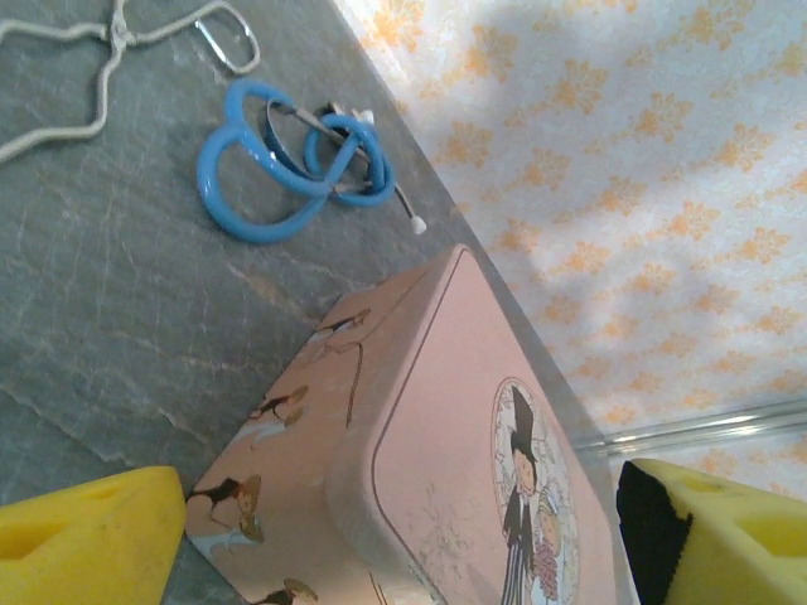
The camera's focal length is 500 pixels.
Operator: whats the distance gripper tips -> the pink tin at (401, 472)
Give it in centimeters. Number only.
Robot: 6.3
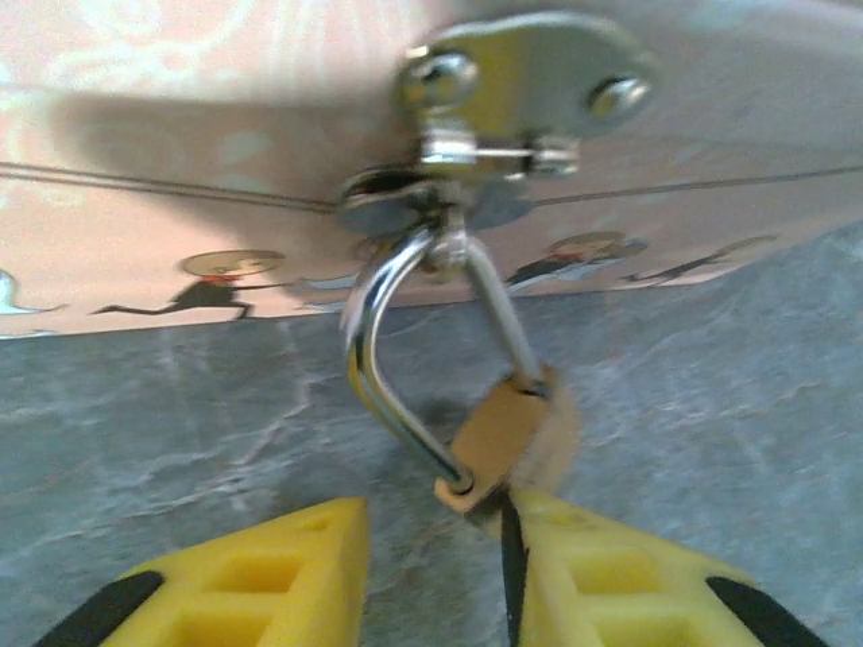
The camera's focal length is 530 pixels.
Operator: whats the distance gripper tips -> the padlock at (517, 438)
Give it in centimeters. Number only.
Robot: 2.1
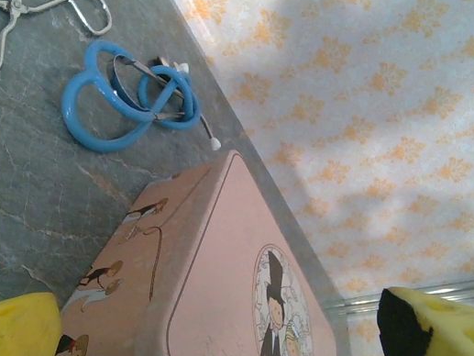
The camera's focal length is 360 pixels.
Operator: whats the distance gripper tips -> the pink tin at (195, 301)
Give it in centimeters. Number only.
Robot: 8.4
